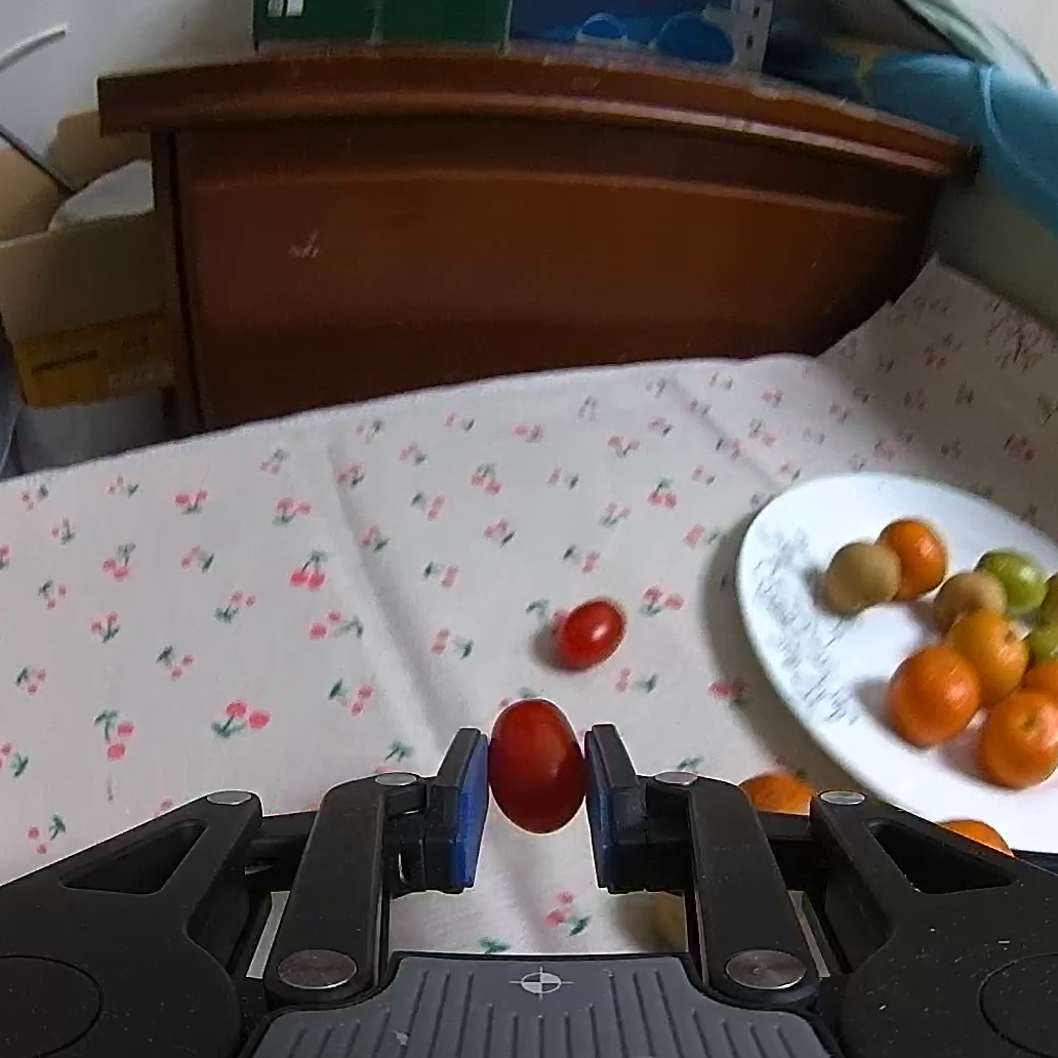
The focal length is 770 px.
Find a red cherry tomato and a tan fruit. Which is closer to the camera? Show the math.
Red cherry tomato: at (538, 767), depth: about 14.3 cm
Tan fruit: at (862, 572), depth: about 27.2 cm
Compare the depths: 14.3 < 27.2
Closer: red cherry tomato
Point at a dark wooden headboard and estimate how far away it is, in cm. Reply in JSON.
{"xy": [384, 220], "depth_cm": 34.2}
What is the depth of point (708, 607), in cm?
28.4
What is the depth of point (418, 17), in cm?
27.1
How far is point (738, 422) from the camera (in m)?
0.387
